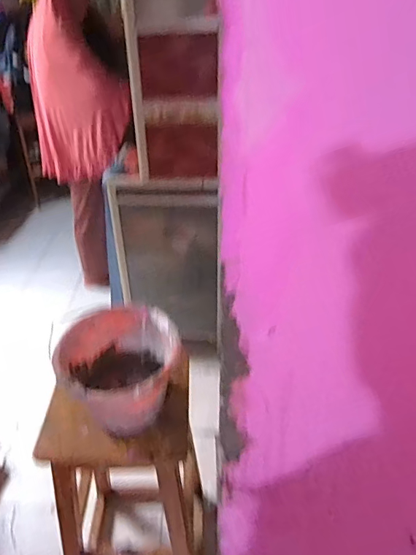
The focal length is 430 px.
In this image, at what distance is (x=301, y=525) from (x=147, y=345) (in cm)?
44.1

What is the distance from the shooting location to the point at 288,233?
0.491 metres

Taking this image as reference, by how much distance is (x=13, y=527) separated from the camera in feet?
4.634

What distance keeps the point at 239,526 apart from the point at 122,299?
1165mm

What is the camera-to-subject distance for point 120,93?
173.0 centimetres

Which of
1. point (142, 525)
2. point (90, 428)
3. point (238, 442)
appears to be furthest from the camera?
point (142, 525)

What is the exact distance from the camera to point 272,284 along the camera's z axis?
526mm

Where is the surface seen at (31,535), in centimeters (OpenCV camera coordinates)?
(-56.0, 80.9, 137.5)

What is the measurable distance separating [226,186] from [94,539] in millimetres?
1362

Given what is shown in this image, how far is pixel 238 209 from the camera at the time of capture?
45.0 cm

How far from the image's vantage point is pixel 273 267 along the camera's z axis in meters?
0.515

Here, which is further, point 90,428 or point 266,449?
point 90,428

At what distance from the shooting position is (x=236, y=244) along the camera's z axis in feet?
1.550

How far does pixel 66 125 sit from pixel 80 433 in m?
1.403

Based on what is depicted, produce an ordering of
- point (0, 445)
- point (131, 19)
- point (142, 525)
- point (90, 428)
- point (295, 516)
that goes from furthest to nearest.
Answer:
1. point (0, 445)
2. point (142, 525)
3. point (131, 19)
4. point (90, 428)
5. point (295, 516)

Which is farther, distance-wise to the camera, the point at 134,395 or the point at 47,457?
the point at 47,457

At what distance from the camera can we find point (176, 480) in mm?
906

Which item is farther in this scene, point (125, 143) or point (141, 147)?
point (125, 143)

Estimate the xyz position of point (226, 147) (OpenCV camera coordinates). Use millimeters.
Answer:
(17, -125, 411)

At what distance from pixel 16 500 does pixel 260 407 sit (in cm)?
123.9

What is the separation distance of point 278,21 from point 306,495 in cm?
72.2

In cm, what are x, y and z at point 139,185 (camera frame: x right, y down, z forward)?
(-24.9, -33.2, 151.2)

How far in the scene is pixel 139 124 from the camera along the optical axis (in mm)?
1396
